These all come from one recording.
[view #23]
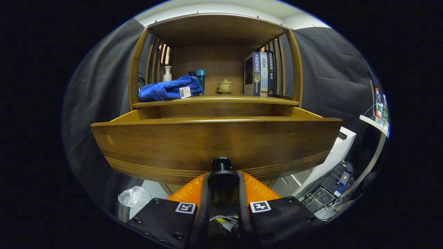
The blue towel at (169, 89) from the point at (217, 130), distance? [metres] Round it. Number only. 0.25
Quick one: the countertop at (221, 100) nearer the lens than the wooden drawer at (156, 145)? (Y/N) N
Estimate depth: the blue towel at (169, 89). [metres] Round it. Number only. 0.28
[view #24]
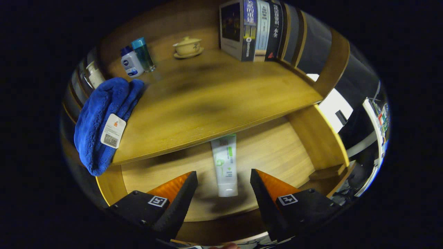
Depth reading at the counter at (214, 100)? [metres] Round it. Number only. 0.16
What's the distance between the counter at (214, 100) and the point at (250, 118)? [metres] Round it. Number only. 0.06
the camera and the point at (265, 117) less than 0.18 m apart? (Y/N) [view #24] Y
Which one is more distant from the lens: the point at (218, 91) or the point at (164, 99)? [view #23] point at (218, 91)
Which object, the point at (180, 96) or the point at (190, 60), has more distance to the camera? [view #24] point at (190, 60)
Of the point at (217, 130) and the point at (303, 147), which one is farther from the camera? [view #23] point at (303, 147)
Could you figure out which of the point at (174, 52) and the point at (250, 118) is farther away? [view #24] point at (174, 52)
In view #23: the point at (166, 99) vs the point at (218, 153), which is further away point at (166, 99)
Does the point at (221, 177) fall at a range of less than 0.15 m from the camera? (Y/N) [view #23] Y
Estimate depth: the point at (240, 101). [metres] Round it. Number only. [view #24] 0.16
